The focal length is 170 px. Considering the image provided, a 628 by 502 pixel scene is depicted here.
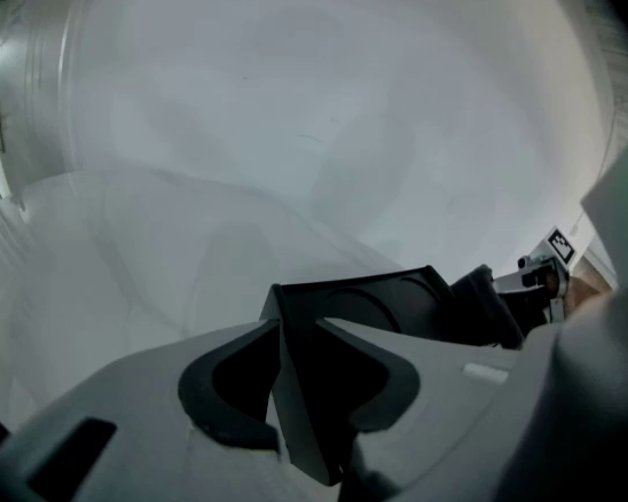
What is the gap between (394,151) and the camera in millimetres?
373

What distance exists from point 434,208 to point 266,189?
20.05 inches

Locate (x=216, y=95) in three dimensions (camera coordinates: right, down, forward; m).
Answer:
(-0.209, -0.341, 0.257)

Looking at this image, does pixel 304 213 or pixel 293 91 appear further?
pixel 304 213

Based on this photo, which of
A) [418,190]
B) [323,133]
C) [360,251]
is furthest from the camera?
[360,251]

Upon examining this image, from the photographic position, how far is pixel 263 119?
30.9cm

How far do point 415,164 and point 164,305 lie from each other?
66.6cm

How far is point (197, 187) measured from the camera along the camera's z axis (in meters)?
0.370

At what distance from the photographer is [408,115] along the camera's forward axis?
0.312 m

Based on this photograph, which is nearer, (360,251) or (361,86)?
(361,86)

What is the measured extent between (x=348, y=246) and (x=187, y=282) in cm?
46.4

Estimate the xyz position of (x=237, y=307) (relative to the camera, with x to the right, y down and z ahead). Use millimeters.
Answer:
(-157, 121, 333)

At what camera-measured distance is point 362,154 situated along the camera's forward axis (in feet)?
1.234

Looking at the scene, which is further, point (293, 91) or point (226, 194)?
point (226, 194)

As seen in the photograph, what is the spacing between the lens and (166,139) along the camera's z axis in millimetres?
295

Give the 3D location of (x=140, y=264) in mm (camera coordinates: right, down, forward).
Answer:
(-362, 36, 263)

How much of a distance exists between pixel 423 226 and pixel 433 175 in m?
0.170

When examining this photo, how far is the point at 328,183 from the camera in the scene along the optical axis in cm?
42.3

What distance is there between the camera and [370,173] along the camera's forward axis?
0.410 m

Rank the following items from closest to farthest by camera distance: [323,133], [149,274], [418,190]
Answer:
[149,274]
[323,133]
[418,190]

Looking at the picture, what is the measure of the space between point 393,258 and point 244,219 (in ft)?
1.661

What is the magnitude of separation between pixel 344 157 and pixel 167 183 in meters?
0.457

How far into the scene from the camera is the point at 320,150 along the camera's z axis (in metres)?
0.367
